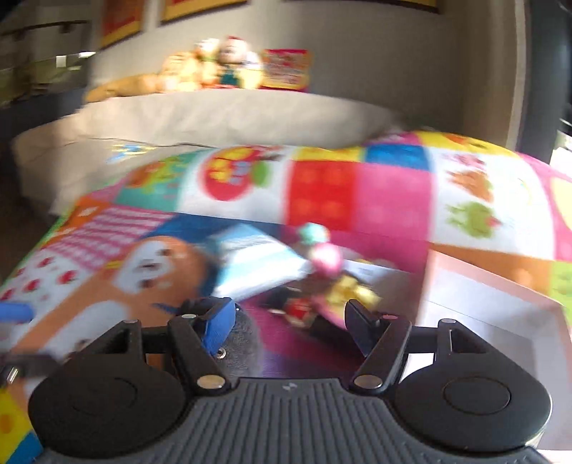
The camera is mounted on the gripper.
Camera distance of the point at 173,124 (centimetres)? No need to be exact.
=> 115 centimetres.
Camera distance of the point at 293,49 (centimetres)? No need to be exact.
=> 99 centimetres.
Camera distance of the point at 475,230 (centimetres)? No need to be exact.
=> 28 centimetres.
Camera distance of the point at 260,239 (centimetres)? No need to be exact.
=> 29 centimetres.
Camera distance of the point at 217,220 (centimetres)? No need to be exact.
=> 41 centimetres.
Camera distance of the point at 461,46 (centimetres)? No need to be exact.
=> 65 centimetres.
